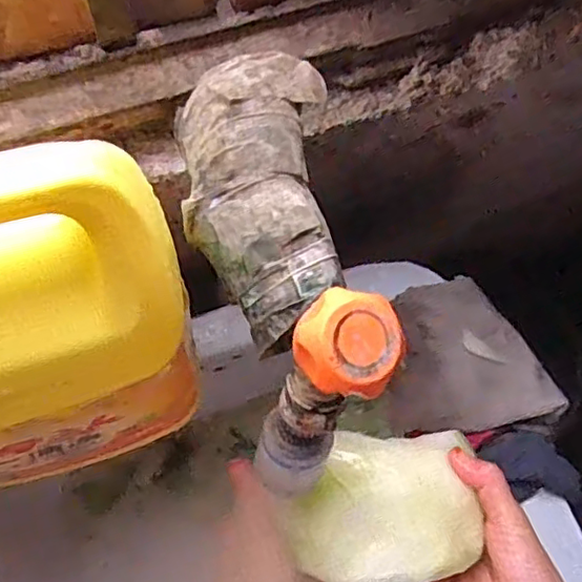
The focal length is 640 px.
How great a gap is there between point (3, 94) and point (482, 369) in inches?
15.64

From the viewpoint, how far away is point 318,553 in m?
0.393

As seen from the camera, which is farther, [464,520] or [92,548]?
[92,548]

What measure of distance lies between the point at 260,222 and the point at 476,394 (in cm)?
31.0

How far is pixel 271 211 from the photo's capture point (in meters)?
0.288

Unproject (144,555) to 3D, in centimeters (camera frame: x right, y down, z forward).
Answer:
(-14.4, 26.0, 62.7)

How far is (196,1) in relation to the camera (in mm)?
389

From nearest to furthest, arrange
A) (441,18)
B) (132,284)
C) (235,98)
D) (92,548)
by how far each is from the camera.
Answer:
(132,284)
(235,98)
(441,18)
(92,548)

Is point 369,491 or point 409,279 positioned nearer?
point 369,491

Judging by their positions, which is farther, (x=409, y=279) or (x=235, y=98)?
(x=409, y=279)

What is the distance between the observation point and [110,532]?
2.034ft

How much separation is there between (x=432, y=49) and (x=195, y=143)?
0.662 ft

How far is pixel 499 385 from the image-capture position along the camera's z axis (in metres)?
0.518

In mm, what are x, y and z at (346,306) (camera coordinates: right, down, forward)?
(21, 6, 248)

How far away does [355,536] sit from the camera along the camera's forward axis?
0.391 metres

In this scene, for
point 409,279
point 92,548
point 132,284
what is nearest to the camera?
point 132,284

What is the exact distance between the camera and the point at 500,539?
1.329 feet

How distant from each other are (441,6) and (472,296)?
8.93 inches

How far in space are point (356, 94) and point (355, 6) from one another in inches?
2.11

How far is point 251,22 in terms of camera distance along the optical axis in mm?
402

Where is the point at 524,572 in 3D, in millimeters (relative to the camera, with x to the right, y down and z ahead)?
(142, 171, 390)

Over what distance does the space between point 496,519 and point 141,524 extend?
1.198 ft

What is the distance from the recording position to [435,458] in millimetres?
422
